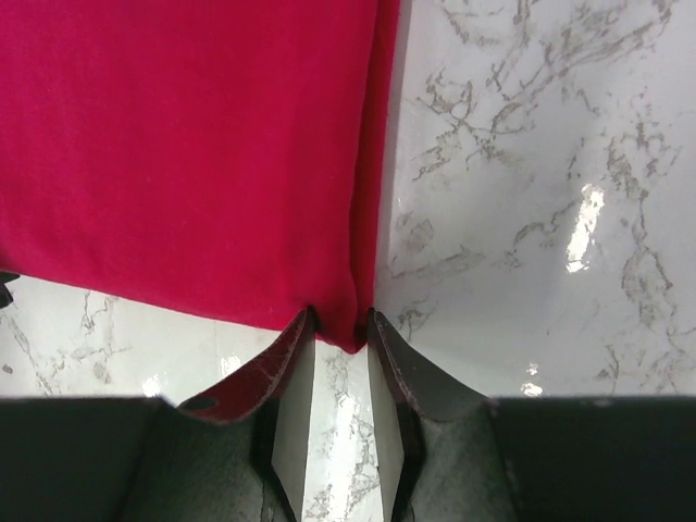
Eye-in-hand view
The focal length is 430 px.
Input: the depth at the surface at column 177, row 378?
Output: The surface at column 177, row 378 sits about 20.7 cm away.
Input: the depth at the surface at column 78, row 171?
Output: The surface at column 78, row 171 sits about 16.5 cm away.
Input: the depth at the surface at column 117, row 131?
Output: The surface at column 117, row 131 sits about 15.5 cm away.
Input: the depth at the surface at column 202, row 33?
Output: The surface at column 202, row 33 sits about 13.3 cm away.
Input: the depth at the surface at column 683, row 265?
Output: The surface at column 683, row 265 sits about 11.1 cm away.
